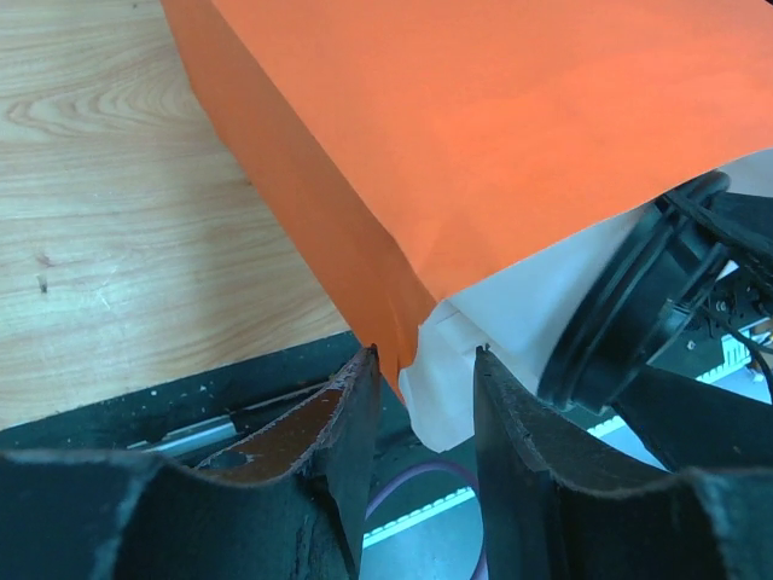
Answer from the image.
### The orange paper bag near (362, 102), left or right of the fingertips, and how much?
1.8 centimetres to the left

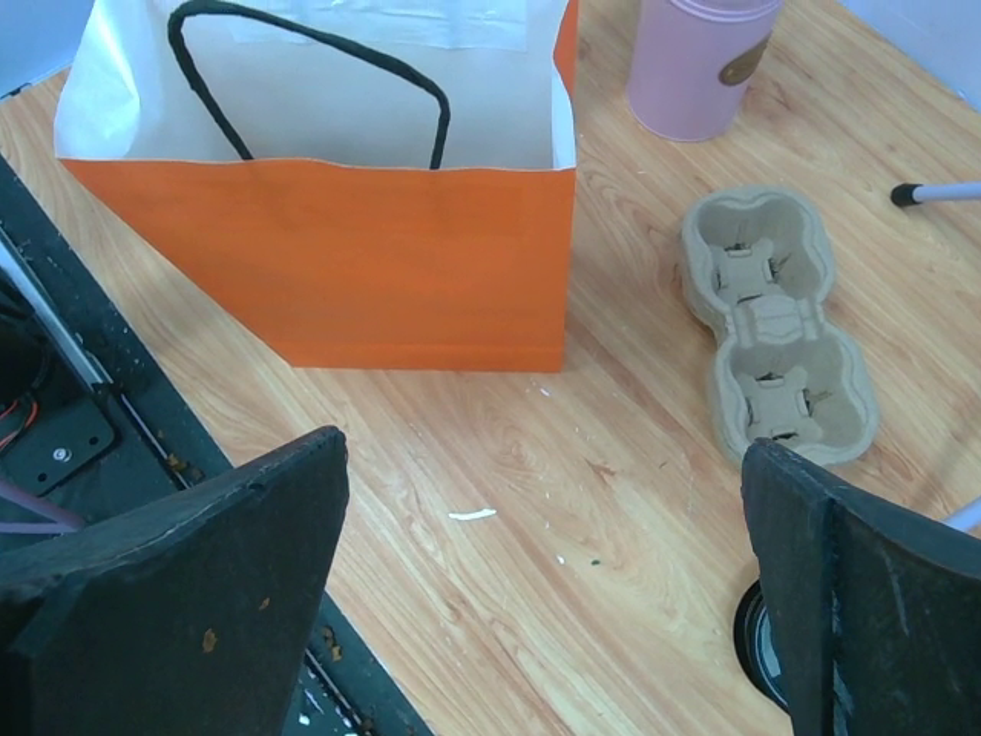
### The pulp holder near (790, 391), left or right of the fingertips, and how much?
16.9 centimetres to the right

